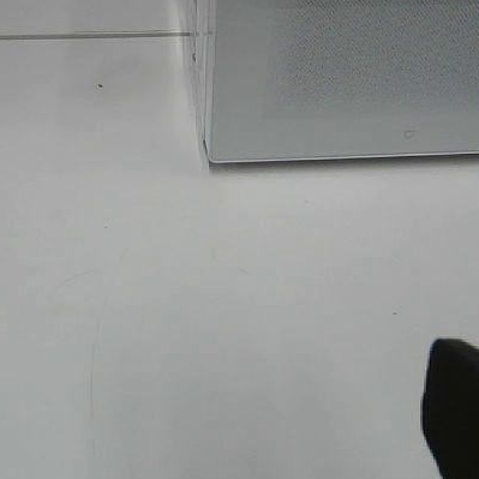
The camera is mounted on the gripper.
The microwave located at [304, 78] — how much sideways and how much up or down to line up in inches? right by 3.6 inches, up by 1.5 inches
fingertips to the microwave, forward component along the approach axis only in inches? 15.4 inches
